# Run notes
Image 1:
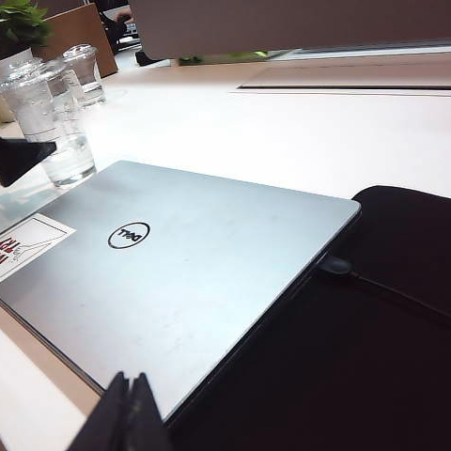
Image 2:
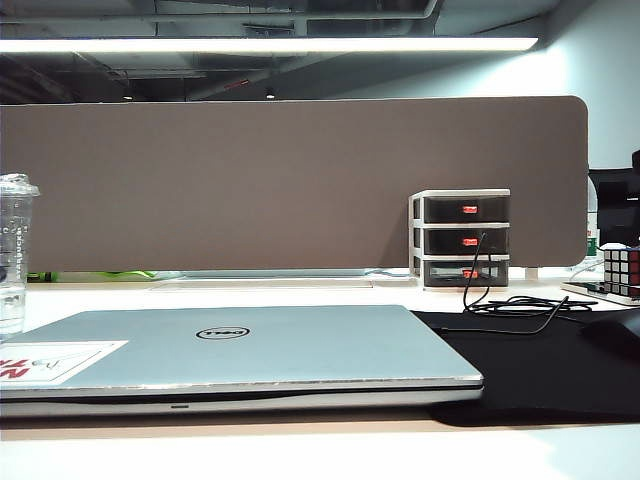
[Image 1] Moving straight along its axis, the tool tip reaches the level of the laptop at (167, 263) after 21.3 cm.
